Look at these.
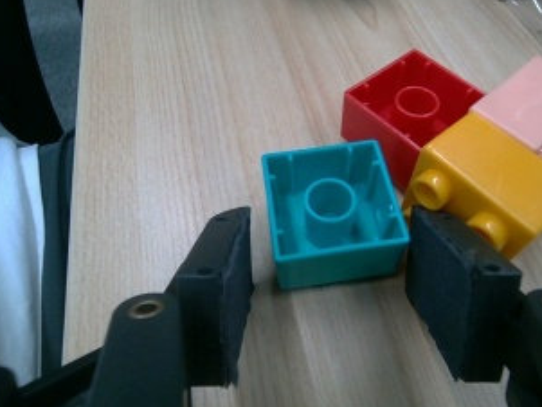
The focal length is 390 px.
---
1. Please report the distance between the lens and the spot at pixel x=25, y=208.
From the lens, the spot at pixel x=25, y=208 is about 0.196m away.
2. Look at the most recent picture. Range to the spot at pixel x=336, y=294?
Relative to the camera, the spot at pixel x=336, y=294 sits at a depth of 0.107m.
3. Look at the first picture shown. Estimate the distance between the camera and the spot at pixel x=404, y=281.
Looking through the camera, the spot at pixel x=404, y=281 is about 0.106m away.
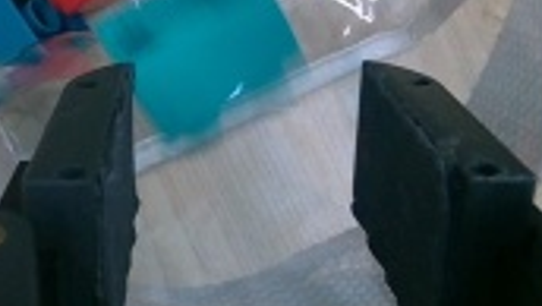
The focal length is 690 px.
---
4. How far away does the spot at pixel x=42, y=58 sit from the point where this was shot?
The estimated depth of the spot at pixel x=42, y=58 from the camera is 0.209m.
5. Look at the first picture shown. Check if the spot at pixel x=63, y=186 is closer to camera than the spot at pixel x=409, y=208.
nope
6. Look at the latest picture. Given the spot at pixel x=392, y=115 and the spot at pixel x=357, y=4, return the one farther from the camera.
Measured from the camera, the farther of the spot at pixel x=392, y=115 and the spot at pixel x=357, y=4 is the spot at pixel x=357, y=4.
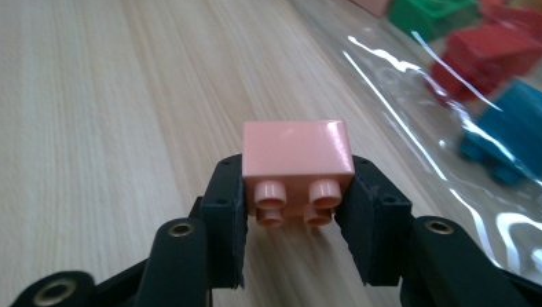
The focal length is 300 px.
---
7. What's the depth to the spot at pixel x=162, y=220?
The range from the camera to the spot at pixel x=162, y=220 is 0.120m.
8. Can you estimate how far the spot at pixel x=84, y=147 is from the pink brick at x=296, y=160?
The distance separating the pink brick at x=296, y=160 and the spot at pixel x=84, y=147 is roughly 0.108m.
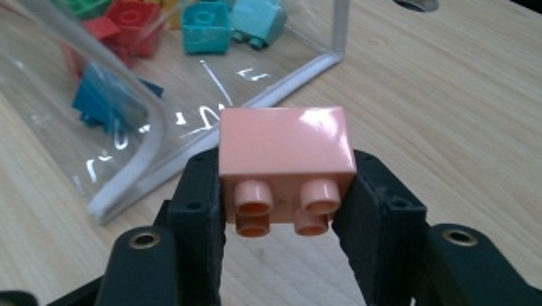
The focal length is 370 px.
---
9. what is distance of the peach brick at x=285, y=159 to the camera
The camera sees the peach brick at x=285, y=159 at a depth of 0.086m.
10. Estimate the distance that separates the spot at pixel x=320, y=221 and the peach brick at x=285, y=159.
The vector from the spot at pixel x=320, y=221 to the peach brick at x=285, y=159 has a length of 0.020m.
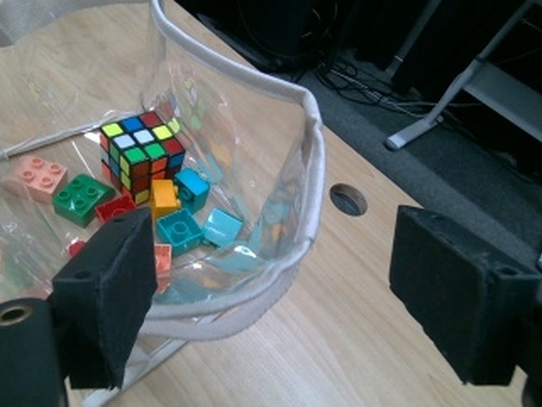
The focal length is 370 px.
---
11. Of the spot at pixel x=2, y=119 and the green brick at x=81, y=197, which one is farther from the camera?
Measured from the camera, the farther of the green brick at x=81, y=197 and the spot at pixel x=2, y=119 is the spot at pixel x=2, y=119.
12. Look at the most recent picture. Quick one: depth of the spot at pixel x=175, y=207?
By my estimate, the spot at pixel x=175, y=207 is 0.326m from the camera.
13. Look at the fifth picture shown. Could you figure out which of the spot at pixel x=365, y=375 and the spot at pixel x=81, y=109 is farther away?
Of the spot at pixel x=365, y=375 and the spot at pixel x=81, y=109, the one farther from the camera is the spot at pixel x=81, y=109.
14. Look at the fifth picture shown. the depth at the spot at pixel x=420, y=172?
The spot at pixel x=420, y=172 is at a depth of 1.677m.
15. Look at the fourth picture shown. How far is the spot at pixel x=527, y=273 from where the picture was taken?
Along the camera's viewing axis, the spot at pixel x=527, y=273 is 0.189m out.
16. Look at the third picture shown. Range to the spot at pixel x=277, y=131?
The estimated depth of the spot at pixel x=277, y=131 from the camera is 0.089m.
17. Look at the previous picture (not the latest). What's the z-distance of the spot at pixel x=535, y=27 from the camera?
The z-distance from the camera to the spot at pixel x=535, y=27 is 0.353m.
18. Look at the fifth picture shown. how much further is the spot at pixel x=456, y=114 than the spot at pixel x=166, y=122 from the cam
Measured from the camera, the spot at pixel x=456, y=114 sits behind the spot at pixel x=166, y=122 by 1.653m.
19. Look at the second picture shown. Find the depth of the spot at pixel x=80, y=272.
The distance between the camera and the spot at pixel x=80, y=272 comes out to 0.072m.
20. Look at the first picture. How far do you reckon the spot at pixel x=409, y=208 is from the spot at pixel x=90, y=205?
Measured in 3D, the distance from the spot at pixel x=409, y=208 to the spot at pixel x=90, y=205 is 0.099m.
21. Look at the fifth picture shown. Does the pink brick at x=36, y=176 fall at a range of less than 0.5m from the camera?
yep
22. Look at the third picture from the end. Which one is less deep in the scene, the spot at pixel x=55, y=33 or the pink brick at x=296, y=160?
In the comparison between the spot at pixel x=55, y=33 and the pink brick at x=296, y=160, the closer to the camera is the pink brick at x=296, y=160.
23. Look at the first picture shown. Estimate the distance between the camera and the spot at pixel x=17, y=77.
The spot at pixel x=17, y=77 has a depth from the camera of 0.332m.
